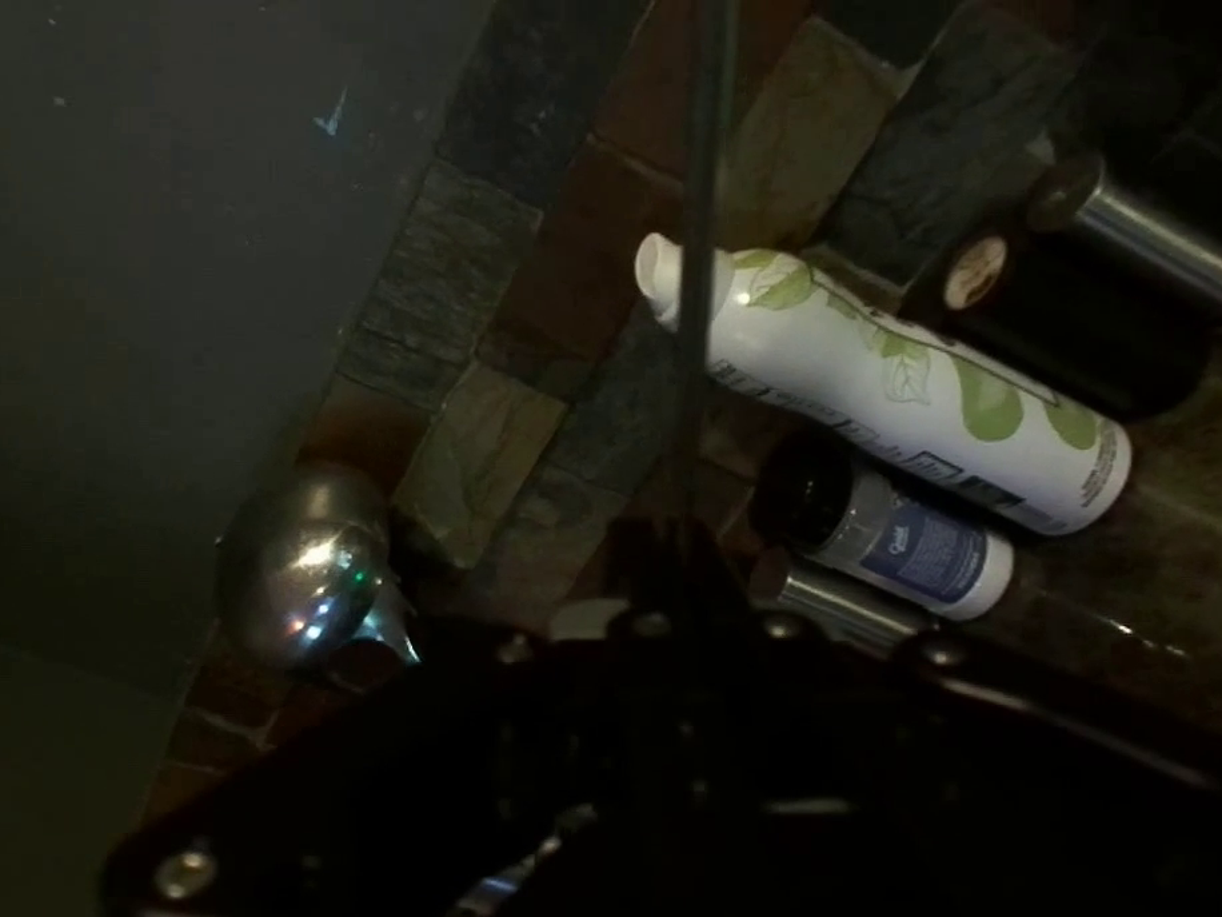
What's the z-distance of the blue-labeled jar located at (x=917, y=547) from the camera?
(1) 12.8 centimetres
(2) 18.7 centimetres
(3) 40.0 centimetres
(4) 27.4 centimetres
3
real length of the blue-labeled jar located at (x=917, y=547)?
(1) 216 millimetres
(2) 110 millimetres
2
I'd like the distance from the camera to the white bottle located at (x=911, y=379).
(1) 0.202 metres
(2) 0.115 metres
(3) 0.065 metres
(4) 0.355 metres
4
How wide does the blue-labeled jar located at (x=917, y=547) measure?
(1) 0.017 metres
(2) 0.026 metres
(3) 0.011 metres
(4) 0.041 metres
4
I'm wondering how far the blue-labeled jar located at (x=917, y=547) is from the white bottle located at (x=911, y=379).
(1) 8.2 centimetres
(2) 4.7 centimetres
1
